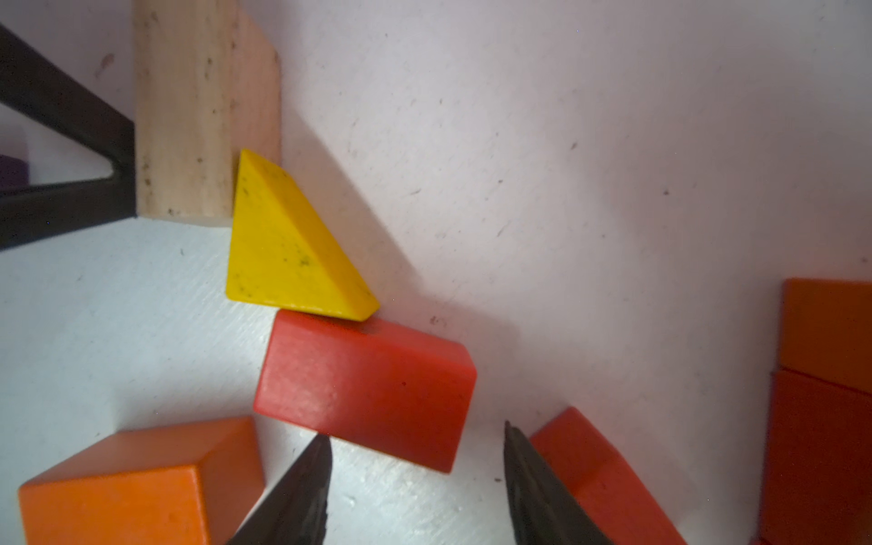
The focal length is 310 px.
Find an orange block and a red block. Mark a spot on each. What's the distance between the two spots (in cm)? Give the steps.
Orange block: pixel (159, 485), depth ≈ 9.2 cm
Red block: pixel (374, 383), depth ≈ 8.7 cm
Offset in the image plane ≈ 7.2 cm
Depth offset = 9.2 − 8.7 = 0.5 cm
Total distance = √(offset in the image plane² + depth offset²) = √(7.2² + 0.5²) = 7.2 cm
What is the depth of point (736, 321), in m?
0.109
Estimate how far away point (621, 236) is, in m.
0.110
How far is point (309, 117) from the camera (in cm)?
11.1
